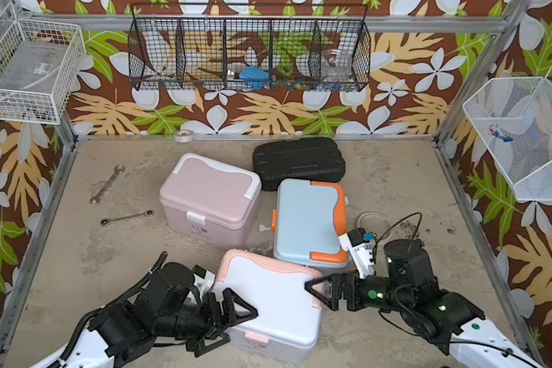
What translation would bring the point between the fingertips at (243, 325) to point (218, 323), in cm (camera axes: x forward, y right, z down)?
-8.6, -4.4, -3.6
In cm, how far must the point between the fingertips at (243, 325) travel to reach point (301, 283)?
13.8
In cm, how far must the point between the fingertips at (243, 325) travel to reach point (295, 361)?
16.9
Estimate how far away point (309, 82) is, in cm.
97.5
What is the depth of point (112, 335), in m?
0.562
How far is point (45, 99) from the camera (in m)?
0.780
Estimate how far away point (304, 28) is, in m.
0.946
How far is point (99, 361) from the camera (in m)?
0.528
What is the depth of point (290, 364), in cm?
82.0
